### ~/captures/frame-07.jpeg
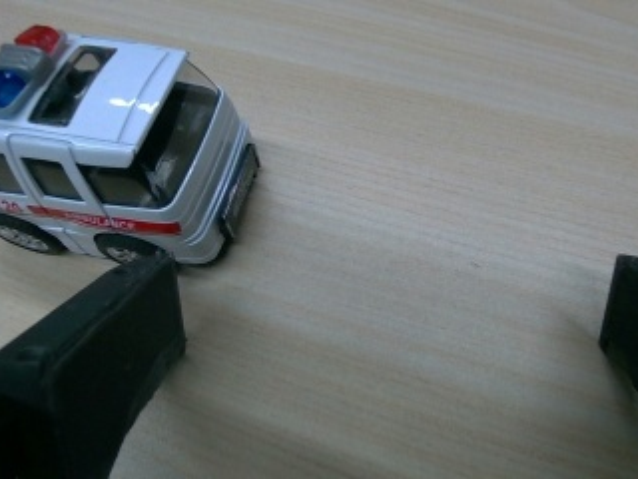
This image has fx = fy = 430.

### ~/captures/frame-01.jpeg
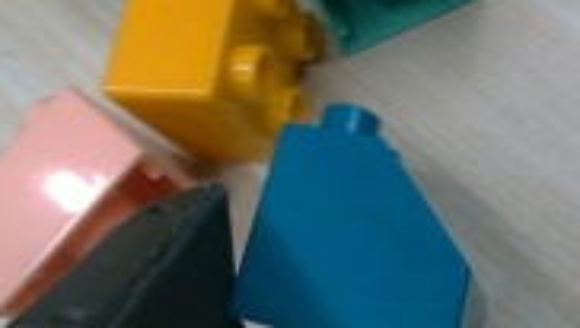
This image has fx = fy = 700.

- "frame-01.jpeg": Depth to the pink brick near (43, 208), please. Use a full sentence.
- In camera coordinates, the pink brick near (43, 208) has a depth of 11.2 centimeters.
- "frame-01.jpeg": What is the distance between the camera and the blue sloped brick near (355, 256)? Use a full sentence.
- The z-distance from the camera to the blue sloped brick near (355, 256) is 8.7 centimeters.
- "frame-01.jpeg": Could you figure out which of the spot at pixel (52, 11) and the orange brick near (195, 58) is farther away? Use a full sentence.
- As for the spot at pixel (52, 11) and the orange brick near (195, 58), the farther away is the spot at pixel (52, 11).
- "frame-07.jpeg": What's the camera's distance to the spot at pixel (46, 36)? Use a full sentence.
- The picture puts the spot at pixel (46, 36) at a depth of 8.6 centimeters.
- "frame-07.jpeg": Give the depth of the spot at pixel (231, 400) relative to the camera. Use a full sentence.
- The range from the camera to the spot at pixel (231, 400) is 9.3 centimeters.
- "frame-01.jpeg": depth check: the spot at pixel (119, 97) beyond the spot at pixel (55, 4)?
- no
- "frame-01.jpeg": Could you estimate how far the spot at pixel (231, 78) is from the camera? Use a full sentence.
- Looking through the camera, the spot at pixel (231, 78) is about 11.5 centimeters away.
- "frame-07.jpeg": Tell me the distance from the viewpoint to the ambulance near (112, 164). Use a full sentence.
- The ambulance near (112, 164) lies at roughly 7.8 centimeters from the camera.
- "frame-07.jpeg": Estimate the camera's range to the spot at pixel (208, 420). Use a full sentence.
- In camera coordinates, the spot at pixel (208, 420) has a depth of 9.2 centimeters.
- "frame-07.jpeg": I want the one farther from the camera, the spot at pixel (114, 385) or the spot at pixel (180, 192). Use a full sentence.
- Of the spot at pixel (114, 385) and the spot at pixel (180, 192), the more remote from the camera is the spot at pixel (180, 192).
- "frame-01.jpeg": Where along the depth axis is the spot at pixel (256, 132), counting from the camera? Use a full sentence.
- Seen from the camera, the spot at pixel (256, 132) lies at a depth of 12.5 centimeters.
